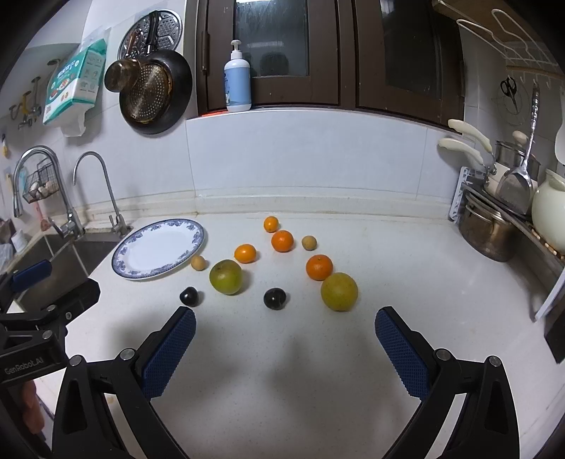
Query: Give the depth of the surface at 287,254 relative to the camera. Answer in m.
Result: It's 0.392 metres away.
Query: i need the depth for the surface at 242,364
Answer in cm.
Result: Depth: 21.5 centimetres.
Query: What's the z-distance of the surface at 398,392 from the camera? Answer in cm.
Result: Estimated at 17.3 centimetres.
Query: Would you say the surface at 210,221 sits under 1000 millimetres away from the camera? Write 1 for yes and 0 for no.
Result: 1
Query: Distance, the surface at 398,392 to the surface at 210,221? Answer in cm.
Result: They're about 50.4 centimetres apart.
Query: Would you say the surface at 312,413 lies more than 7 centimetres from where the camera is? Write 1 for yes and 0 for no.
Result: 1
